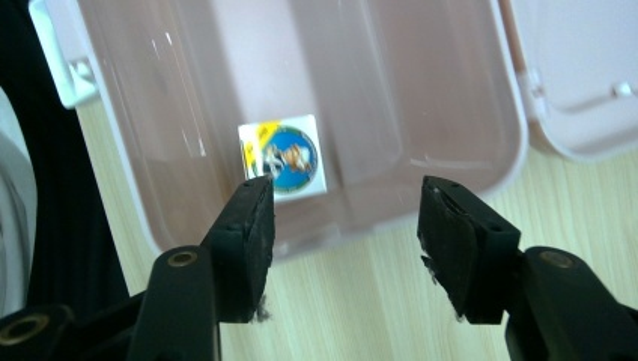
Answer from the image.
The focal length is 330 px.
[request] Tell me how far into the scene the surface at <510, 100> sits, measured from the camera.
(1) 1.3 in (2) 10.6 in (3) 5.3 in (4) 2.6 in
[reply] 3
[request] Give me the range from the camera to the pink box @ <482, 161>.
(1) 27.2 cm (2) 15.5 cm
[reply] 2
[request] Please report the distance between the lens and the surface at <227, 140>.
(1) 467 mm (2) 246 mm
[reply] 2
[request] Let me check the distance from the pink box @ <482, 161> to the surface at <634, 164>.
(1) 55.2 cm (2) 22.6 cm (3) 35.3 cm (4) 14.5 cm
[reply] 2
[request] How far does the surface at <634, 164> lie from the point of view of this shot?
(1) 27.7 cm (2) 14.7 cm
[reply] 1
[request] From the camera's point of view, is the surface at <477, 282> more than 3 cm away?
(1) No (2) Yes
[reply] 2
